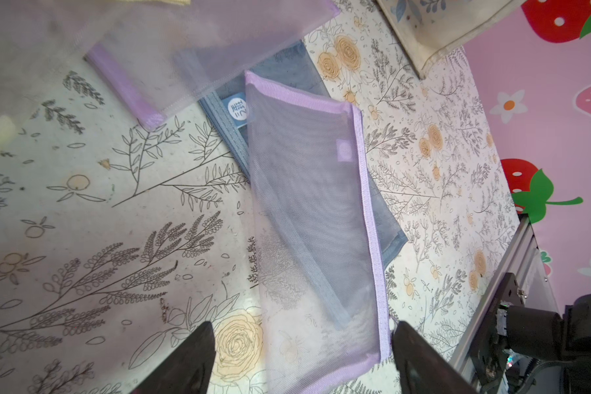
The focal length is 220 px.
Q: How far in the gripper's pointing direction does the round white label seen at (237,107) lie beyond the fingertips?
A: I'd say 119 mm.
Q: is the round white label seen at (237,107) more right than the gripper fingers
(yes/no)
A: No
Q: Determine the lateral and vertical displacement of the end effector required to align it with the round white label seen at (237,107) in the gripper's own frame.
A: The gripper should go 54 mm to the left and 74 mm up.
